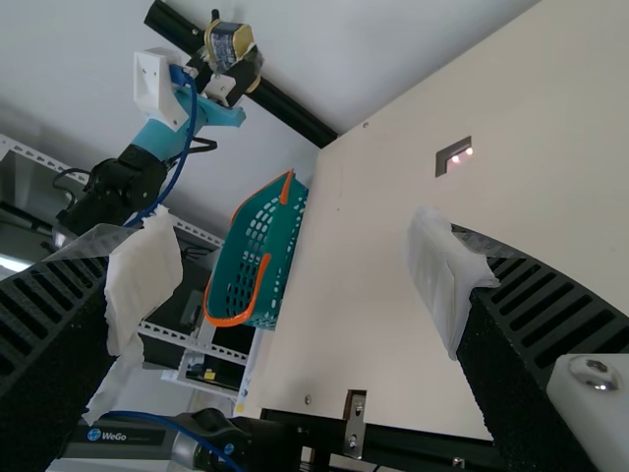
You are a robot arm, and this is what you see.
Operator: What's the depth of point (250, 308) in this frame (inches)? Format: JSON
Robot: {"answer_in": 31.5}
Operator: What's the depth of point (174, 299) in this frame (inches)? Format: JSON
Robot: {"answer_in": 53.0}
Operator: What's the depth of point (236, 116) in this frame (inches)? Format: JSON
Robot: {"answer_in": 20.6}
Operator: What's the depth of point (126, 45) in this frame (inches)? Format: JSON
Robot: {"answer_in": 34.3}
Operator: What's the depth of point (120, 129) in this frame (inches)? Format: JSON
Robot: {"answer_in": 45.2}
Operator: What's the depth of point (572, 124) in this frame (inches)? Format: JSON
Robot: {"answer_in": 17.3}
